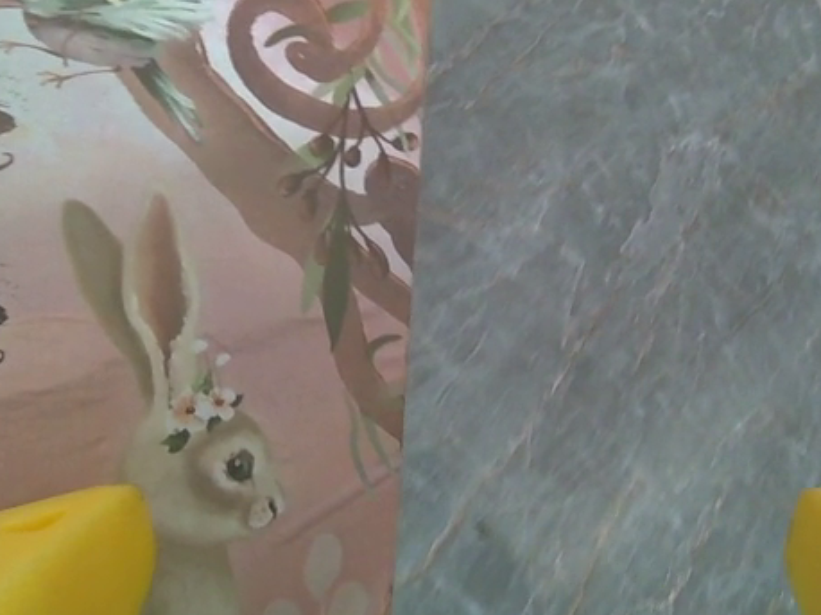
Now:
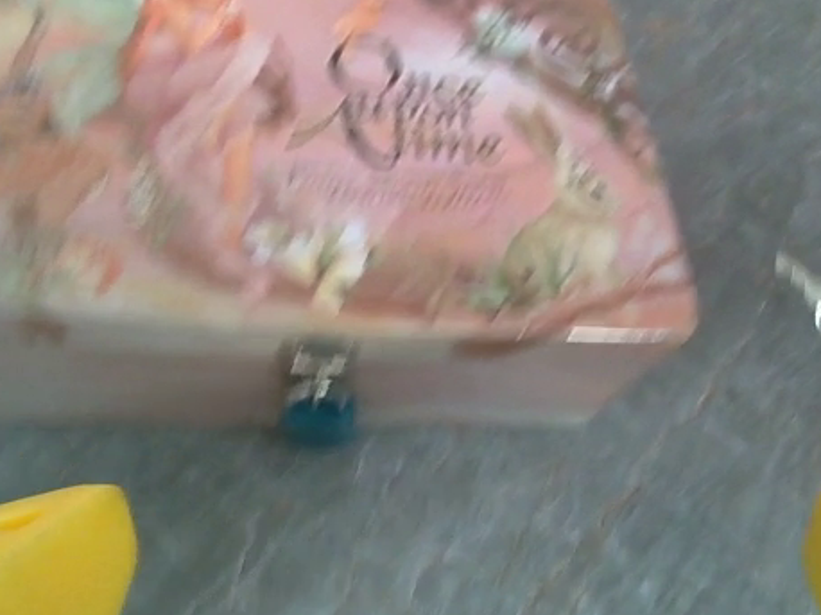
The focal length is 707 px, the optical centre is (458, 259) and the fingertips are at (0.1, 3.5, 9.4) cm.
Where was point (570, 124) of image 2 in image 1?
[228, 267]
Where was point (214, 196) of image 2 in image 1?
out of view
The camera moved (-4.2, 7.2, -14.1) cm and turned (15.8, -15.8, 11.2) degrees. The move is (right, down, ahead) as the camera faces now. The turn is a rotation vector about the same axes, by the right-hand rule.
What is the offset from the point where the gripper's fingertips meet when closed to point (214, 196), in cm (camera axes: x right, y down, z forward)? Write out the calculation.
In image 1: out of view, so can't triangulate
Estimated depth ≈ 21.3 cm
Right of the camera = (x − centre x) × depth ÷ focal length = (214 − 458) × 21.3 ÷ 707 = -7.4 cm
Down from the camera = (y − centre y) × depth ÷ focal length = (196 − 259) × 21.3 ÷ 707 = -1.9 cm
From the fingertips = (right, down, depth) − fingertips = (-7.4, -1.9, 21.3) − (0.1, 3.5, 9.4) = (-7.5, -5.4, 11.9) cm
Would the fingertips close on that exact spot? no
